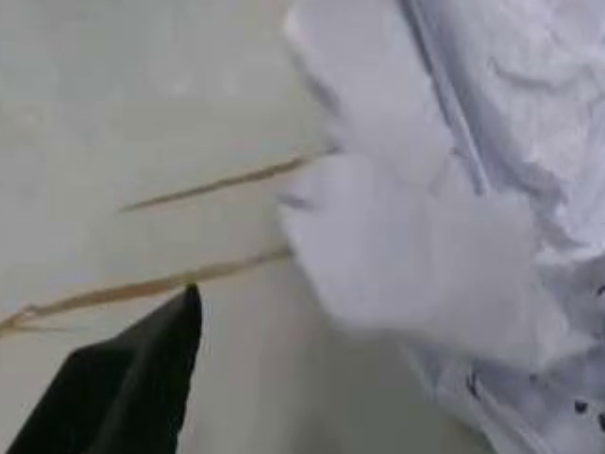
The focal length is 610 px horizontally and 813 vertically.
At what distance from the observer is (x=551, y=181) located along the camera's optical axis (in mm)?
146

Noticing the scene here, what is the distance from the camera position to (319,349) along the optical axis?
6.03 inches

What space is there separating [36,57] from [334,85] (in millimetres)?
168

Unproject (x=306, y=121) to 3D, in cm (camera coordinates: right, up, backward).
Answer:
(0.2, 2.6, -20.9)

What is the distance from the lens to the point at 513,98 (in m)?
0.150

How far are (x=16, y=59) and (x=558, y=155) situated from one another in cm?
22.6

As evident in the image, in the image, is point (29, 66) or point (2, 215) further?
point (29, 66)

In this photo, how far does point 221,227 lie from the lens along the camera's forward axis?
187 mm

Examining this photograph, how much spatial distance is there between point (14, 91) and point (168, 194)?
98 millimetres

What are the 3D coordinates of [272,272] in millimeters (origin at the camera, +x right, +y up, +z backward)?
(-8, -10, -172)

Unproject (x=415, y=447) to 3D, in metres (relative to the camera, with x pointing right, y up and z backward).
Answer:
(0.025, -0.037, -0.132)

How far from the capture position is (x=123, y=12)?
27.9 cm

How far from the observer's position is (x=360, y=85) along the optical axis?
15.3 centimetres

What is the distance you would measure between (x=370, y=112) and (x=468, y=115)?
25 mm

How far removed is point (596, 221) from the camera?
0.478 ft

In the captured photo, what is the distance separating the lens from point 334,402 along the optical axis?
14.3cm

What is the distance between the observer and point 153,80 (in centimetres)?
24.2

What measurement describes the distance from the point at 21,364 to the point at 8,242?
0.044 meters

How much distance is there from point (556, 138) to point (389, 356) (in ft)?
0.191
